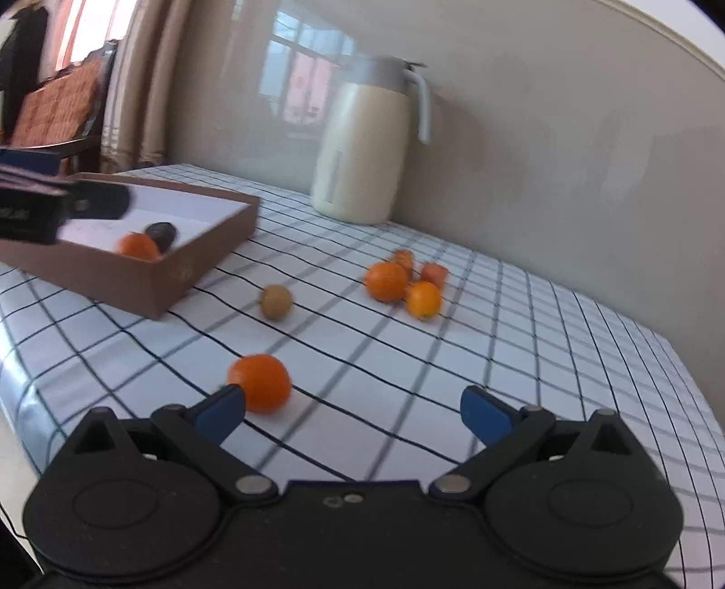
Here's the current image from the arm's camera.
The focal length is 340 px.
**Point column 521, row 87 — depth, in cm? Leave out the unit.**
41.8

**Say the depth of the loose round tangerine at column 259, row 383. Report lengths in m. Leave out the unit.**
0.149

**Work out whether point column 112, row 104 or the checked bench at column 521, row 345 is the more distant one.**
point column 112, row 104

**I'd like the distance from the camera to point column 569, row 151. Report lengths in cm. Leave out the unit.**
42.8

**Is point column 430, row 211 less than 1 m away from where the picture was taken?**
Yep

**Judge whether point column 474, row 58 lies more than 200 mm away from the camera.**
Yep

